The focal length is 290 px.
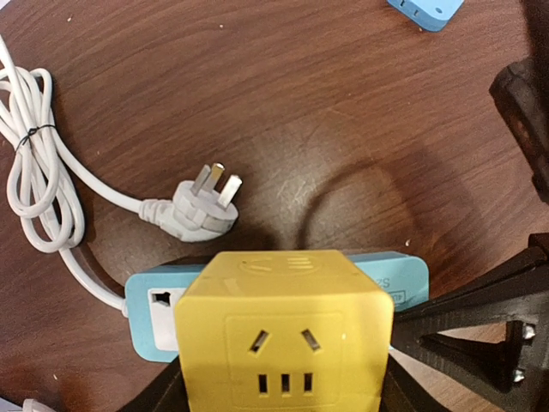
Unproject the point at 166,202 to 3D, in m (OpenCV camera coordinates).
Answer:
(-0.061, -0.007, 0.144)

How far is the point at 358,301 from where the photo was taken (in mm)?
70

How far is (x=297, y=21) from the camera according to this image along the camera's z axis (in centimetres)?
17.2

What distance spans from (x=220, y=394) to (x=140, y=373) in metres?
0.134

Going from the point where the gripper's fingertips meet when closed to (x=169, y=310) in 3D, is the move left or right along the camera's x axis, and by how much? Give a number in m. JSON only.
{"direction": "left", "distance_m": 0.057}

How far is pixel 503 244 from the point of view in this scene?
0.548 ft

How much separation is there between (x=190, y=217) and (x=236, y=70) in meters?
0.101

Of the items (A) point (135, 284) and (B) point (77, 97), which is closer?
(A) point (135, 284)

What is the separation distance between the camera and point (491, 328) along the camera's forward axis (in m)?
0.164

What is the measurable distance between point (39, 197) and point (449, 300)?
9.64 inches

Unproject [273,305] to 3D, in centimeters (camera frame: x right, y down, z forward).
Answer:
(-0.2, 2.3, 6.9)

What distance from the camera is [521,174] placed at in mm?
170

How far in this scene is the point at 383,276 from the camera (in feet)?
0.433

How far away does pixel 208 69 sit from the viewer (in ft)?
0.555

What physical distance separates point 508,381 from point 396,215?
0.113 m

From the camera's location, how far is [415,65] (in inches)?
6.76

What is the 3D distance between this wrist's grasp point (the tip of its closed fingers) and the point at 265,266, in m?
0.036

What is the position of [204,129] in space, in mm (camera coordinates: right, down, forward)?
(-47, -52, 167)

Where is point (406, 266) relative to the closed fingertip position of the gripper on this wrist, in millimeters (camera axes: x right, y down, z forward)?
(60, -27, 40)

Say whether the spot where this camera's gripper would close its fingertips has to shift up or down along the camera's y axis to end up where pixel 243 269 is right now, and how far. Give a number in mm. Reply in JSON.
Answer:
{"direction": "up", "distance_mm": 34}

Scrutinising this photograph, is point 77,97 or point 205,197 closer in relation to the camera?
point 205,197

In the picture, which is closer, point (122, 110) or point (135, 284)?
point (135, 284)

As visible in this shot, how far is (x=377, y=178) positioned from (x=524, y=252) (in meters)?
0.095

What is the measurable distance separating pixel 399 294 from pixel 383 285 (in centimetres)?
1.1

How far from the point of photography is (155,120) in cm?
16.7
